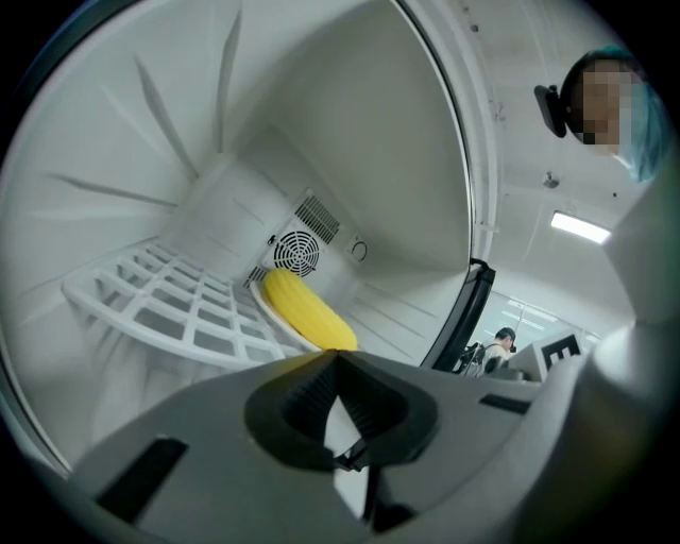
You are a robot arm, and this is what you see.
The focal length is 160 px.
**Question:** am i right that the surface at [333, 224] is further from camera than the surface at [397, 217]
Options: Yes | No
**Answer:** Yes

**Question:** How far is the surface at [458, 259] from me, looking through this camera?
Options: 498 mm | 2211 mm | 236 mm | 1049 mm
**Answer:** 236 mm

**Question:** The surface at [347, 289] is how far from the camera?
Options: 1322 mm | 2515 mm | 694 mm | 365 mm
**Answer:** 365 mm

